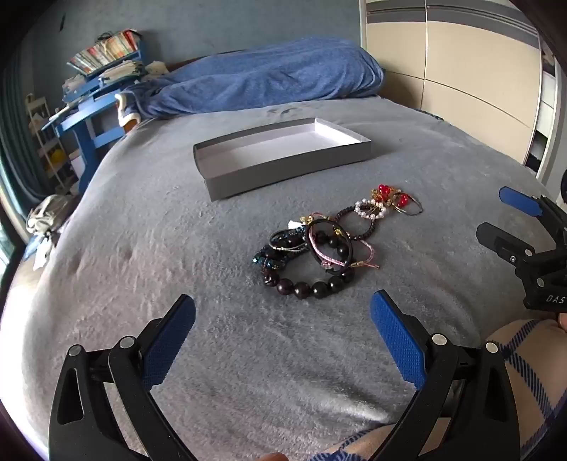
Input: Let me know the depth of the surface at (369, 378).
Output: 11.9 centimeters.
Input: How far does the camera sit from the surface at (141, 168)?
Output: 42.8 centimeters.
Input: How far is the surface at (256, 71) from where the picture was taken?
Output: 86.8 centimeters.
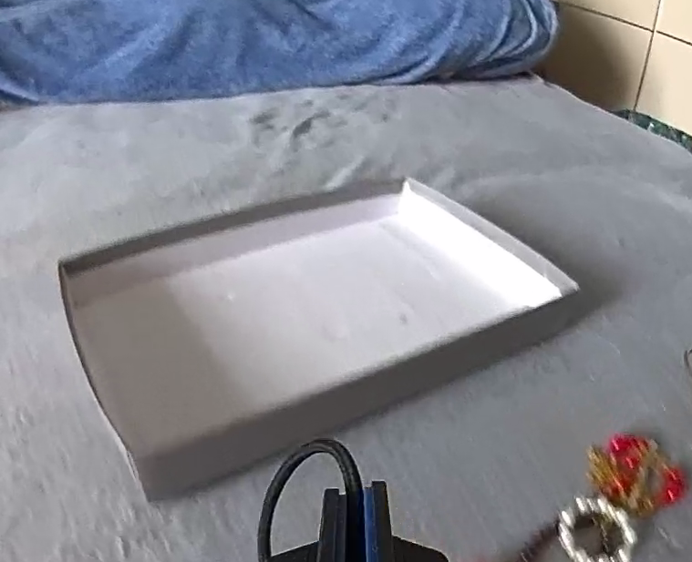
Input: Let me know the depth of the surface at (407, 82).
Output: 100.9 centimeters.
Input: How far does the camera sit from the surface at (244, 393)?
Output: 29.9 centimeters.
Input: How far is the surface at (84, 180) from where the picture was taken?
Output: 54.2 centimeters.
